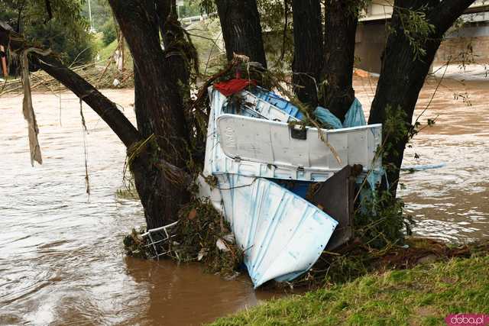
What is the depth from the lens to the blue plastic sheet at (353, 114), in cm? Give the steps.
Edge pixels: (355, 97), (355, 126)
True span parallel to the image plane ≈ 35.2 cm
Span in the image = 126 - 97 = 29 px
Focal length ≈ 1280 px
Distance = focal length * true span / span in the image = 1280 * 35.2 / 29 = 1553.7 cm
